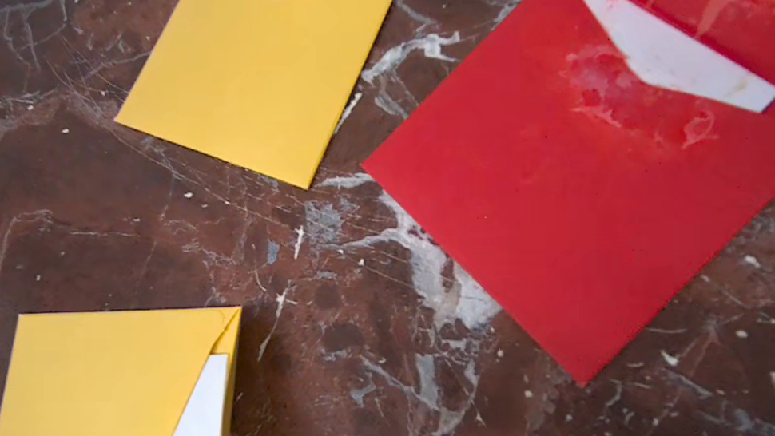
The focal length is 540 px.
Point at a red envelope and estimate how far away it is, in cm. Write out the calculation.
Position in the image: (582, 180)
Edge pixels: (517, 7), (739, 229)
Size in pixels = sqrt((739 - 517)^2 + (229 - 7)^2) = 314 px
Actual size ≈ 10.9 cm
Depth = focal length * actual size / size in pixels = 540 * 10.9 / 314 = 18.7 cm
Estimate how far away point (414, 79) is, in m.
0.220
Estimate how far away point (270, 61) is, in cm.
24.0
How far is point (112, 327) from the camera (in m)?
0.226
